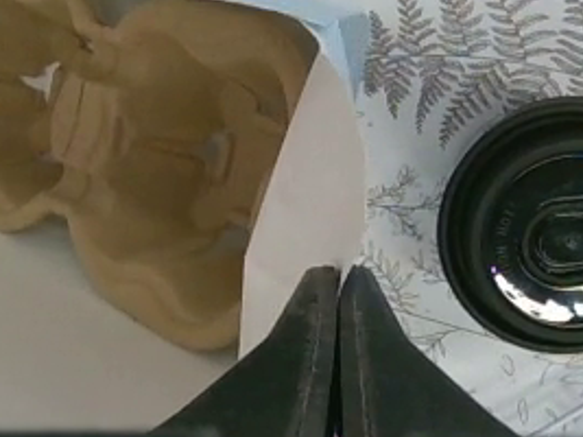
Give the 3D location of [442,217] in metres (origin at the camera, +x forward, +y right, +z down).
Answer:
(0.291, 0.052, -0.001)

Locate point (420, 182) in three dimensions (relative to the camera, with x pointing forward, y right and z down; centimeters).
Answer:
(38.7, 5.9, -1.7)

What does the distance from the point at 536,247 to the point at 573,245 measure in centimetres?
1.2

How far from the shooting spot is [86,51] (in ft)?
1.012

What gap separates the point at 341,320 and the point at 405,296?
0.945 feet

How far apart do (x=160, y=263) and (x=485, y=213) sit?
0.110m

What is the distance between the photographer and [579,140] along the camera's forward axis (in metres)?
0.270

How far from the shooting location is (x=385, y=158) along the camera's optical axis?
38.7 centimetres

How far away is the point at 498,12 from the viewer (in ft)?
1.198

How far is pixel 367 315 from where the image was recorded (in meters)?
0.118

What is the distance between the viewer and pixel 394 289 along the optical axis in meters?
0.400

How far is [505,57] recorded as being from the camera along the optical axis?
0.369m

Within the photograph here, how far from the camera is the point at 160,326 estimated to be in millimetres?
284

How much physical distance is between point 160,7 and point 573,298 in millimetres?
168

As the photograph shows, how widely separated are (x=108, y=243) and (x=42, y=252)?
0.038 metres

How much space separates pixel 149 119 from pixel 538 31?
175 millimetres

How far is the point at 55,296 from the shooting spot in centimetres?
30.2

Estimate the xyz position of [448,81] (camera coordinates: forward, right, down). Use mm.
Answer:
(375, 70, -61)
